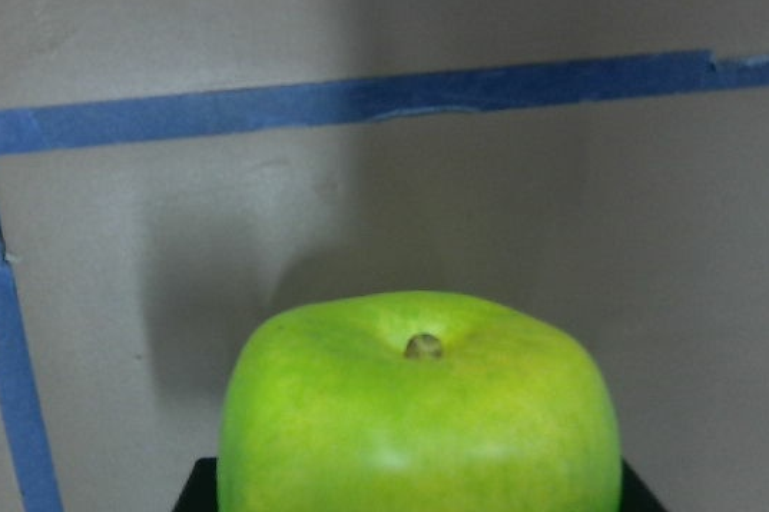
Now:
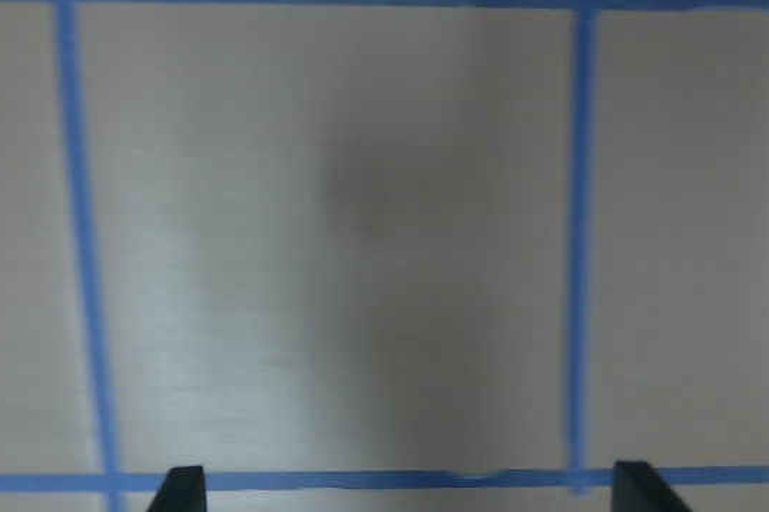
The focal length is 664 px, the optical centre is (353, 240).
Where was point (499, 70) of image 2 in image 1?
out of view
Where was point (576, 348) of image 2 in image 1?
out of view
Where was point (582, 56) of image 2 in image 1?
out of view
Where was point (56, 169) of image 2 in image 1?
out of view
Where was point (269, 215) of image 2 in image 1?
out of view
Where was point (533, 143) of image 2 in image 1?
out of view
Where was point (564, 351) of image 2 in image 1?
out of view
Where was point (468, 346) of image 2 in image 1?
out of view
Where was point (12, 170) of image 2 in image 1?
out of view
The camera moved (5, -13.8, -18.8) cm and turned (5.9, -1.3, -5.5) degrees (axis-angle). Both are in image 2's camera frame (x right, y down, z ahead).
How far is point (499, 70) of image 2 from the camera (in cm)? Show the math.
Same point in image 1: out of view, so can't triangulate
Depth by eye: about 31.5 cm
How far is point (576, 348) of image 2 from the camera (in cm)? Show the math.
Same point in image 1: out of view, so can't triangulate
Depth by eye: about 33.8 cm
